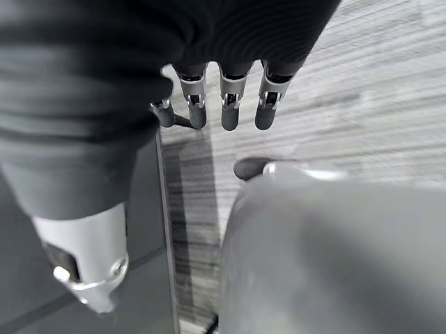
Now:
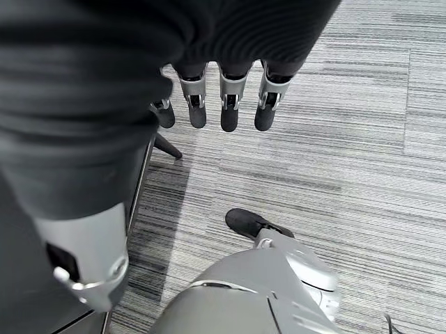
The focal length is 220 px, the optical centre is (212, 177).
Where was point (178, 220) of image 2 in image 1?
[214, 181]
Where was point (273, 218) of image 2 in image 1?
[297, 153]
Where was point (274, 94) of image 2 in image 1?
on the gripper
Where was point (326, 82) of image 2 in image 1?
out of view
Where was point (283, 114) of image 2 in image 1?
hidden
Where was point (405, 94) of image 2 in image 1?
out of view
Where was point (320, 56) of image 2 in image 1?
out of view
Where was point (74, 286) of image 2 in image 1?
on the gripper
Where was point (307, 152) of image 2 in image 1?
[315, 74]
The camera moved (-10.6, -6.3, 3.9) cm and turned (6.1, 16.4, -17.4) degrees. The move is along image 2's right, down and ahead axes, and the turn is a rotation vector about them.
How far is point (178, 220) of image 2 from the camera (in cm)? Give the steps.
Same point in image 1: (214, 181)
Lens distortion: small
Without the rotation = (214, 181) rotated by (-6.1, -16.4, 17.4) degrees = (145, 196)
Disparity in x = 145 - 178 = -33 px
Pixels from centre = 145 - 212 = -67 px
Depth = (focal length * move right - pixels from centre * move ahead) / disparity = (220 * (-10.6) - (-67) * 3.9) / (-33) = (-2332 - (-261.3)) / (-33) = -2070.7 / (-33) = 62.7 cm
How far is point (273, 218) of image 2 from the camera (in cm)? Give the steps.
Same point in image 1: (297, 153)
Lens distortion: small
Without the rotation = (297, 153) rotated by (-6.1, -16.4, 17.4) degrees = (231, 193)
Disparity in x = 231 - 273 = -42 px
Pixels from centre = 231 - 212 = 19 px
Depth = (focal length * move right - pixels from centre * move ahead) / disparity = (220 * (-10.6) - 19 * 3.9) / (-42) = (-2332 - 74.1) / (-42) = -2406.1 / (-42) = 57.3 cm
